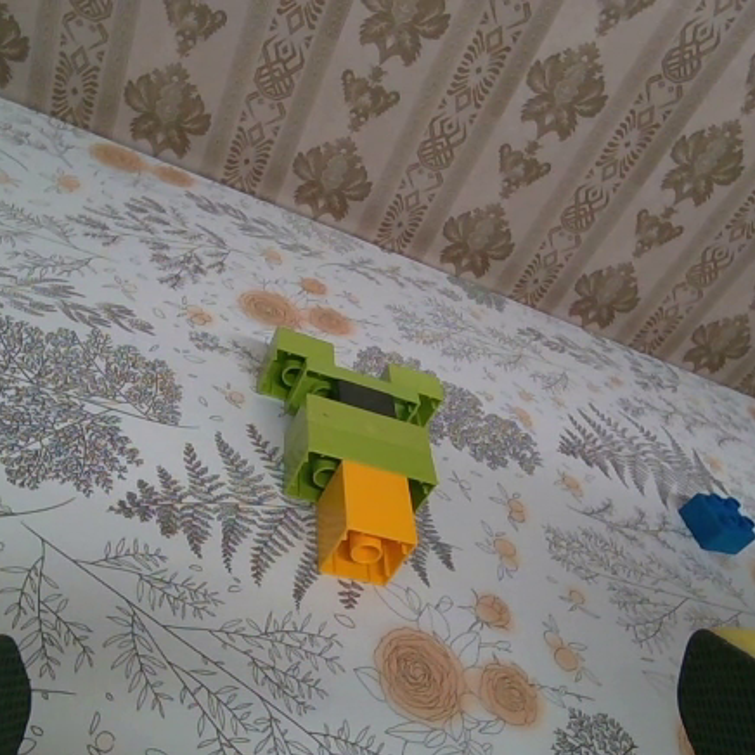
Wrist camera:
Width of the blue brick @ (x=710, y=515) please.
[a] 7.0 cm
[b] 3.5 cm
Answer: [b] 3.5 cm
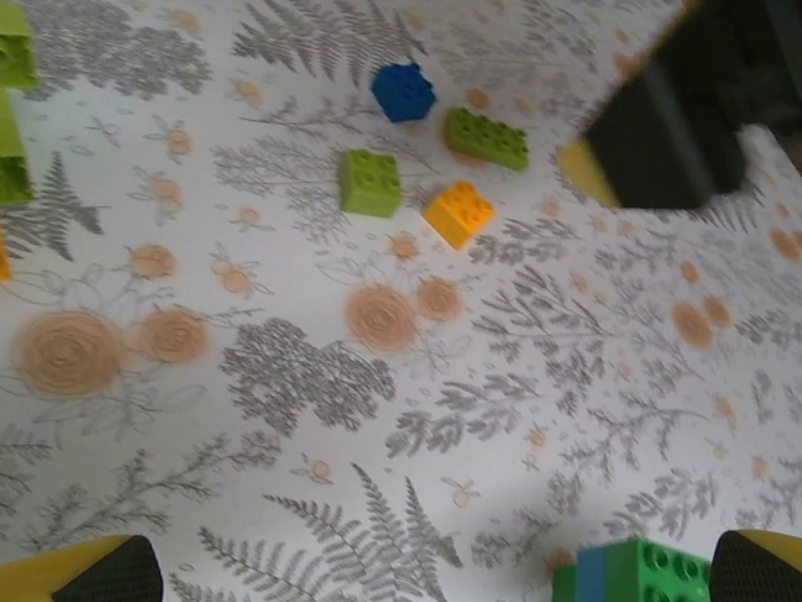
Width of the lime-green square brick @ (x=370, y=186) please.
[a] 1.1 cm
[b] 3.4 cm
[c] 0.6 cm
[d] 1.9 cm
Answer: [b] 3.4 cm
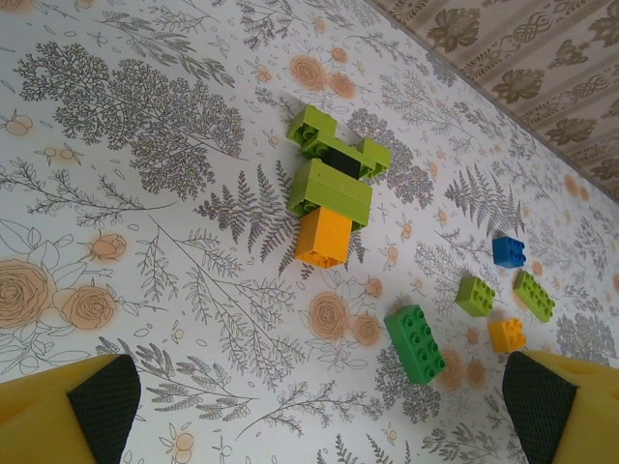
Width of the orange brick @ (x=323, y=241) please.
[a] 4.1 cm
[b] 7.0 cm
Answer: [a] 4.1 cm
